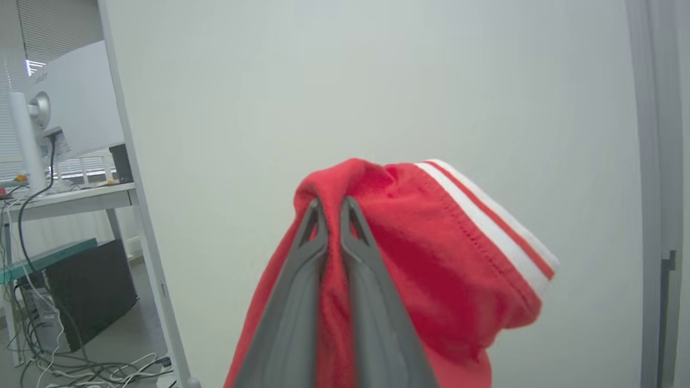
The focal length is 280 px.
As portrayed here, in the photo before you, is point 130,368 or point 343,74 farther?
point 130,368

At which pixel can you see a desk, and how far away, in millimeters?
(55, 198), 782 millimeters

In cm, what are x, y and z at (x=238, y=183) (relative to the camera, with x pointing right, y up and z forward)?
(-22.6, 2.1, 57.3)

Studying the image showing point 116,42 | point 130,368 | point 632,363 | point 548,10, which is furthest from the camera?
point 130,368

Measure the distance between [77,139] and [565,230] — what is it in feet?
4.15

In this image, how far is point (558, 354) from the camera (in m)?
0.48

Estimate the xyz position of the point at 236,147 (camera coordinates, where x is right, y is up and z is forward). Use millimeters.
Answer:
(-224, 95, 558)

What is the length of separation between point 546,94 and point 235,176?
58.2 cm

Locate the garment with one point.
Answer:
(430,263)

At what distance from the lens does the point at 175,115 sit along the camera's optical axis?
0.58 metres

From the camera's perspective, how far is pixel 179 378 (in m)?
0.73

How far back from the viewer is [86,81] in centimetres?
73.6

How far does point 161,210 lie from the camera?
0.63m

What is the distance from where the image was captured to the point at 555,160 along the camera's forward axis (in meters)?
0.44

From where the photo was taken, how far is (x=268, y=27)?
1.640 ft

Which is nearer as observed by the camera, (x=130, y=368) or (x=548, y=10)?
(x=548, y=10)

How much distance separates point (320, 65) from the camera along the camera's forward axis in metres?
0.49

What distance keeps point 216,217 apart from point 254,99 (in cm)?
27.2

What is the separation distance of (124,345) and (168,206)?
115.1cm
